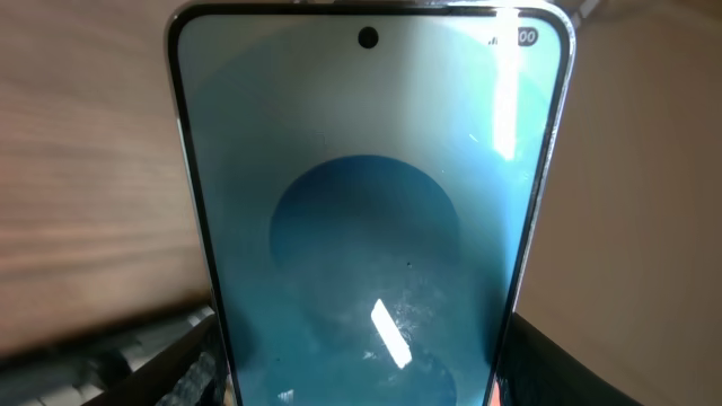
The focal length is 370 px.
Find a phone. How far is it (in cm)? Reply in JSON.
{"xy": [369, 112], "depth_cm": 6.9}
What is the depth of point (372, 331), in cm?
8.8
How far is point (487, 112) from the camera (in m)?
0.069
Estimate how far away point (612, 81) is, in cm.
78.0
